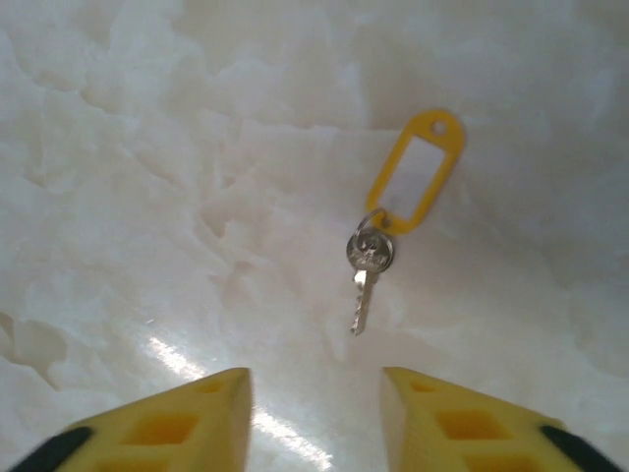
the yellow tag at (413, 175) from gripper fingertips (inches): 3
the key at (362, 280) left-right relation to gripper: right
